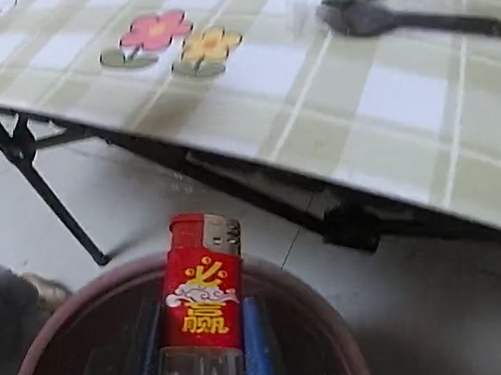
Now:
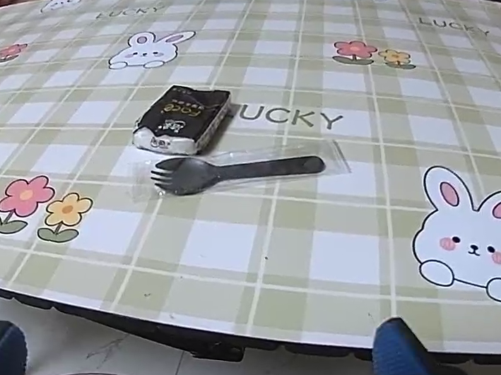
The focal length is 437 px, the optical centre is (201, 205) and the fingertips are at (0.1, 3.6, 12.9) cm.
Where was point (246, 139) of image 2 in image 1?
out of view
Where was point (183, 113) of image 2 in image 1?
out of view
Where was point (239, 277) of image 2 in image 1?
[432, 138]
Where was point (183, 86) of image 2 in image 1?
out of view
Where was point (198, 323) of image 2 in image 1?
[384, 186]
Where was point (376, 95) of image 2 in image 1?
out of view
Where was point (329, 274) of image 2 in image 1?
out of view
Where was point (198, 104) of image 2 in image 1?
out of view
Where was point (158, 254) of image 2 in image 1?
[330, 99]
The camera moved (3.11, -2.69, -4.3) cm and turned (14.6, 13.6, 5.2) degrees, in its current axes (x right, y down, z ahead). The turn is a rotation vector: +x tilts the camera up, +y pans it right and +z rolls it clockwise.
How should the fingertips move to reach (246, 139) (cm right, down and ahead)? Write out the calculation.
Same point in image 1: out of view, so can't triangulate
Depth by eye ≈ 29.1 cm
Right of the camera = (x - centre x) × depth / focal length = (246 - 201) × 29.1 / 437 = 3.0 cm
Down from the camera = (y - centre y) × depth / focal length = (139 - 205) × 29.1 / 437 = -4.4 cm
From the fingertips = (right, down, depth) - fingertips = (3.0, -4.4, 29.1) - (0.1, 3.6, 12.9) = (2.9, -8.0, 16.2) cm
Between the fingers? no
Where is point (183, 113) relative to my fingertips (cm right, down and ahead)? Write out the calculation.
Same point in image 1: out of view, so can't triangulate
Depth by eye ≈ 29.1 cm
Right of the camera = (x - centre x) × depth / focal length = (183 - 201) × 29.1 / 437 = -1.2 cm
Down from the camera = (y - centre y) × depth / focal length = (113 - 205) × 29.1 / 437 = -6.1 cm
From the fingertips = (right, down, depth) - fingertips = (-1.2, -6.1, 29.1) - (0.1, 3.6, 12.9) = (-1.3, -9.7, 16.2) cm
Between the fingers? no
